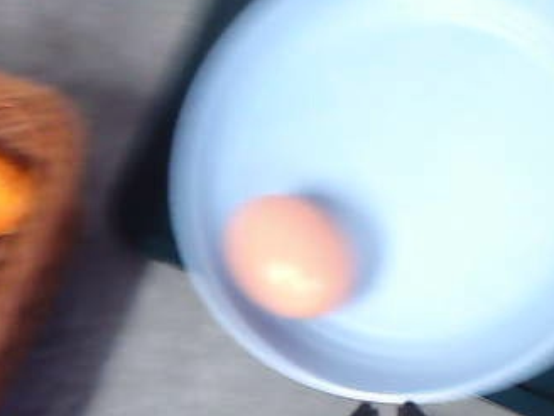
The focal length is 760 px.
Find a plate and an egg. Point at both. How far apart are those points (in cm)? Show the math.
Plate: at (428, 87), depth ≈ 33.8 cm
Egg: at (289, 256), depth ≈ 29.5 cm
Gap across the image ≈ 9.3 cm
Depth gap = 33.8 − 29.5 = 4.3 cm
Total distance = √(gap across the image² + depth gap²) = √(9.3² + 4.3²) = 10.2 cm
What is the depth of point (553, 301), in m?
0.298
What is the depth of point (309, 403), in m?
0.324
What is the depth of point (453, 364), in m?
0.298
